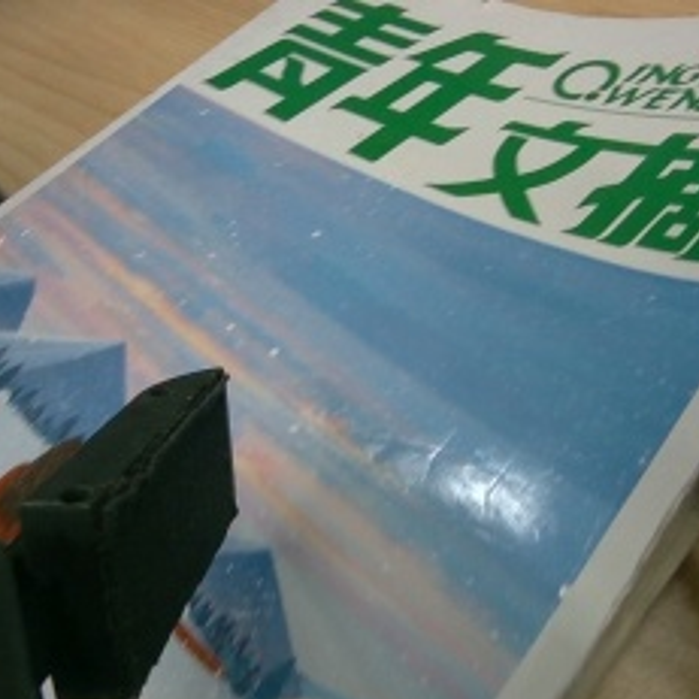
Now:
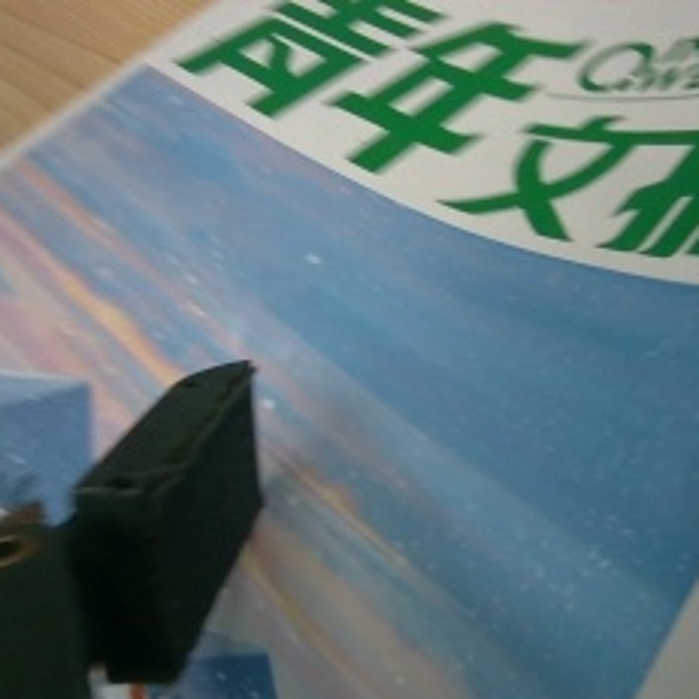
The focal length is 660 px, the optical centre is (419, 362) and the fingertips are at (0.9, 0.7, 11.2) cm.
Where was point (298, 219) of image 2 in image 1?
[304, 202]
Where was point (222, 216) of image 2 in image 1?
[240, 203]
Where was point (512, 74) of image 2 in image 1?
[497, 77]
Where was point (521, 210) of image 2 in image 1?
[499, 195]
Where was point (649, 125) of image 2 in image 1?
[611, 134]
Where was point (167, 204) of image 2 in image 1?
[194, 196]
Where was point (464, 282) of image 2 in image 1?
[447, 253]
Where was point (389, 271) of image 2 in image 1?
[381, 243]
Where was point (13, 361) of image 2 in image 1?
[63, 329]
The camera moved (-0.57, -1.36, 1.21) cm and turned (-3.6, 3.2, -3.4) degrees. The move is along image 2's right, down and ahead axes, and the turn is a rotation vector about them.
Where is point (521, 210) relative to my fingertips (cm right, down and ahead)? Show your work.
Same point in image 1: (499, 195)
Lens distortion: small
Corrected for the turn = (499, 195) rotated by (3.6, -3.2, 3.4) degrees = (474, 155)
Parallax in y = 155 − 210 = -55 px
Pixels from centre = 155 − 362 = -207 px
Depth = (focal length × move down − pixels from centre × move ahead) / parallax = (660 × (-1.36) − (-207) × 1.21) / (-55) = (-897.6 − (-250.47)) / (-55) = -647.13 / (-55) = 11.8 cm
Right of the camera = (x − centre x) × depth / focal length = (521 − 419) × 11.8 / 660 = 1.8 cm
Down from the camera = (y − centre y) × depth / focal length = (210 − 362) × 11.8 / 660 = -2.7 cm
Offset = (right, down, depth) − fingertips = (1.8, -2.7, 11.8) − (0.9, 0.7, 11.2) = (0.9, -3.4, 0.6) cm
Between the fingers? no
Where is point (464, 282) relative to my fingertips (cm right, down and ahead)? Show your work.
Same point in image 1: (447, 253)
Lens distortion: small
Corrected for the turn = (447, 253) rotated by (3.6, -3.2, 3.4) degrees = (418, 211)
Parallax in y = 211 − 282 = -71 px
Pixels from centre = 211 − 362 = -151 px
Depth = (focal length × move down − pixels from centre × move ahead) / parallax = (660 × (-1.36) − (-151) × 1.21) / (-71) = (-897.6 − (-182.71)) / (-71) = -714.89 / (-71) = 10.1 cm
Right of the camera = (x − centre x) × depth / focal length = (464 − 419) × 10.1 / 660 = 0.7 cm
Down from the camera = (y − centre y) × depth / focal length = (282 − 362) × 10.1 / 660 = -1.2 cm
Offset = (right, down, depth) − fingertips = (0.7, -1.2, 10.1) − (0.9, 0.7, 11.2) = (-0.2, -1.9, -1.1) cm
Between the fingers? no
